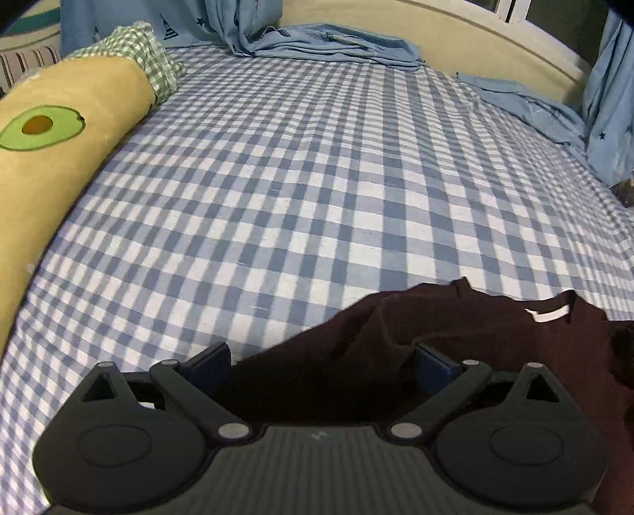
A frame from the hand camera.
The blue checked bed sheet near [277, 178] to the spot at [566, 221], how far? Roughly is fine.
19 inches.
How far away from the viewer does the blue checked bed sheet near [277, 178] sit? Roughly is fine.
13 inches.
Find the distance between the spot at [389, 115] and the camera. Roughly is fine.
18 inches.
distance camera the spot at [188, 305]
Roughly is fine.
10 inches.
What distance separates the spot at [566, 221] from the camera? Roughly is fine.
15 inches.
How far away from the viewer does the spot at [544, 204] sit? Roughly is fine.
15 inches.
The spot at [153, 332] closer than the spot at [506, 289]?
Yes.
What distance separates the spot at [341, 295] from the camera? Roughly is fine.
10 inches.
